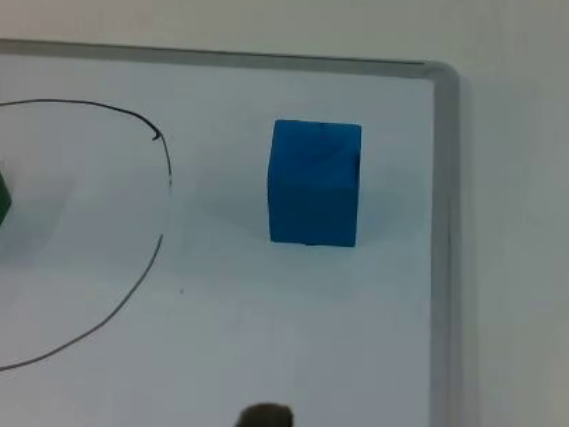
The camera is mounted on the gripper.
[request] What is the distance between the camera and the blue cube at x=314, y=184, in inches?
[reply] About 17.4 inches
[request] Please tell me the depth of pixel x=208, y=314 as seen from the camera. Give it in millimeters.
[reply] About 448 millimeters
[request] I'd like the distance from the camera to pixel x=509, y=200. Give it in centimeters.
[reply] About 50.0 centimeters
